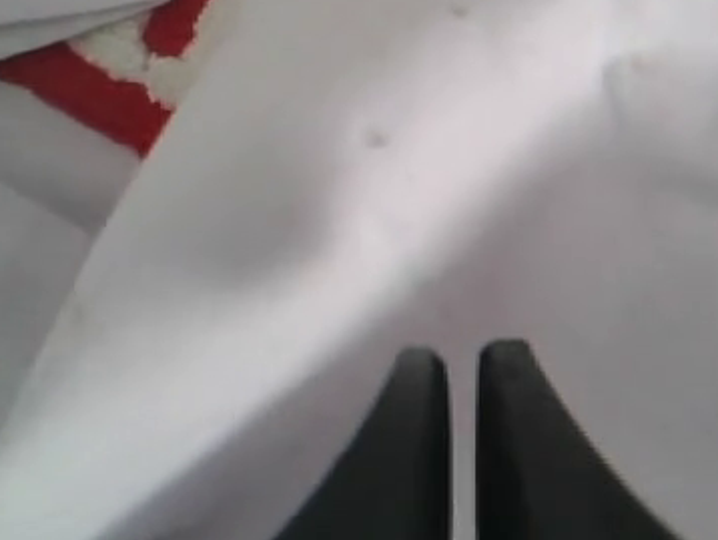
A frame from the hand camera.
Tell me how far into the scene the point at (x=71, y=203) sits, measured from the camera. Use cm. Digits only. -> 20.8
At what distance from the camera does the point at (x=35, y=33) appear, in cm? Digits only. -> 20.4
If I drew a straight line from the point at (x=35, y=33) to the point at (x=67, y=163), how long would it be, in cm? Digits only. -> 2.7
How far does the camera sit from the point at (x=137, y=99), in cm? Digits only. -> 20.2
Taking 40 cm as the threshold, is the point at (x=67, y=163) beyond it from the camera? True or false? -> false
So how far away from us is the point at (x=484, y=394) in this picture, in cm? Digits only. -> 10.4
